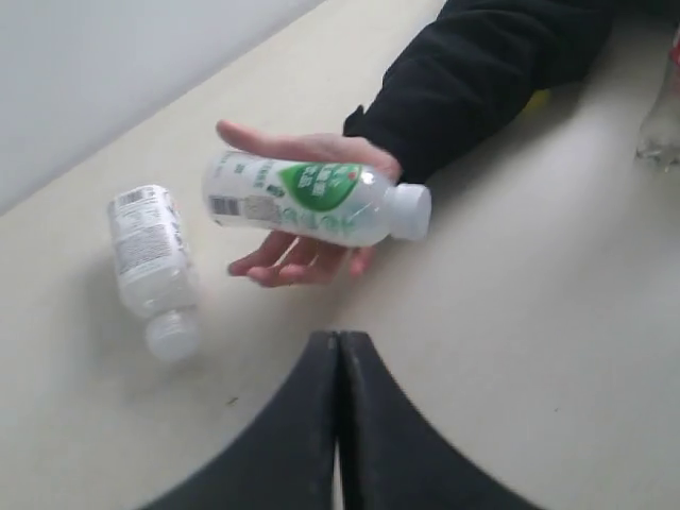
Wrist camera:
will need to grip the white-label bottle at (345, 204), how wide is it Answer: 5.0 cm
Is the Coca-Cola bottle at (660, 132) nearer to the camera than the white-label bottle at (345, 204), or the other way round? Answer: the white-label bottle
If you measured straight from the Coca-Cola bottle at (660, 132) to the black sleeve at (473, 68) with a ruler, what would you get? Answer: 20.0 cm
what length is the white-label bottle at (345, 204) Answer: 16.6 cm
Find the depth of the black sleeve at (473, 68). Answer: 47.9 cm
